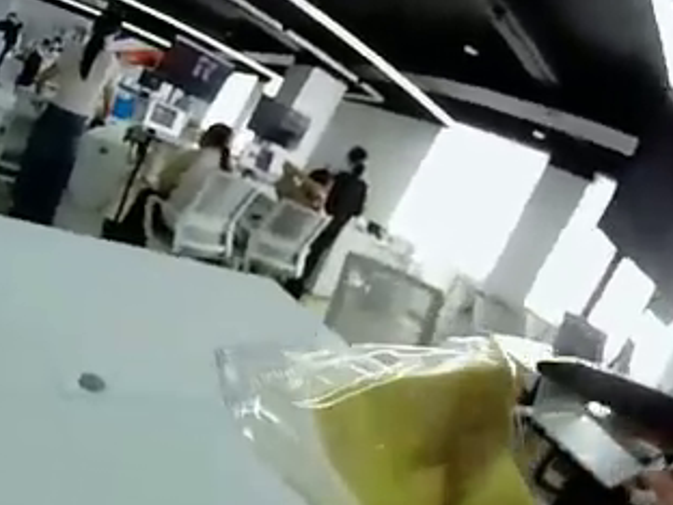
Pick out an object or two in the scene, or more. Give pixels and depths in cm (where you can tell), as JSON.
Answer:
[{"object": "clear bag", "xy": [290, 406]}, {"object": "yellow silicone block", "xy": [417, 460], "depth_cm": 10.4}]

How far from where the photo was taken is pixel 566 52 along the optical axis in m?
2.562

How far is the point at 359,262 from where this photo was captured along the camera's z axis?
1476 millimetres

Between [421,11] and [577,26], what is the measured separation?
1284 millimetres

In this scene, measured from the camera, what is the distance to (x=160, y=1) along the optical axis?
16.223 feet

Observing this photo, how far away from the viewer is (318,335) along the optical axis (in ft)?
3.294

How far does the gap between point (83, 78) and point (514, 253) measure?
3.570 m

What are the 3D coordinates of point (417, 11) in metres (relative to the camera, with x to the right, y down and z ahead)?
(0.558, -1.898, 3.182)

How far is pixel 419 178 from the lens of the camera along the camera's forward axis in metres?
4.625

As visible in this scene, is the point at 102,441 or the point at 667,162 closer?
the point at 102,441

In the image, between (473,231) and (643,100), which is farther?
(473,231)

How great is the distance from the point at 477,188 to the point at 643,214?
11.746 feet

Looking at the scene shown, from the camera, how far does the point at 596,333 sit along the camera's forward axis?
3.056 feet

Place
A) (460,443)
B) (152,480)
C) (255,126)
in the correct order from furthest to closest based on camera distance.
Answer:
(255,126)
(152,480)
(460,443)

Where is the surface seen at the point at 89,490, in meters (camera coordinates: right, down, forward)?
(-0.241, 0.209, 0.338)

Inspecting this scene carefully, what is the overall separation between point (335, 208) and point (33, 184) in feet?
6.740

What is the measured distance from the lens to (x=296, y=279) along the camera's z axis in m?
3.187

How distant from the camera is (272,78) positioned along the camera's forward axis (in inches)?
209.41
